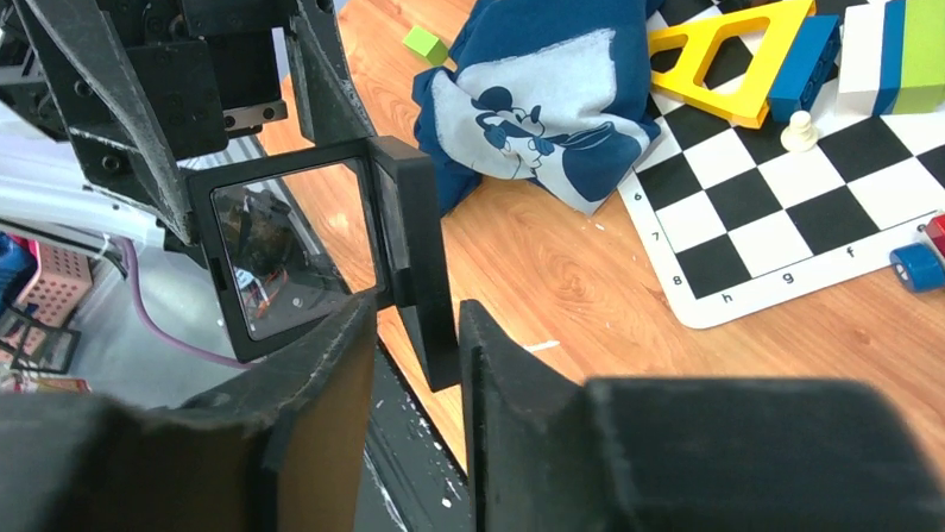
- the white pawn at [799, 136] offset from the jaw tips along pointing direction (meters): 0.192
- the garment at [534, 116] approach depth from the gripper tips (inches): 10.2
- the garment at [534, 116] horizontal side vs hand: right
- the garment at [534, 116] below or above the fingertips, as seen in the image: above
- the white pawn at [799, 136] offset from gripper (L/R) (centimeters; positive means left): -25.0
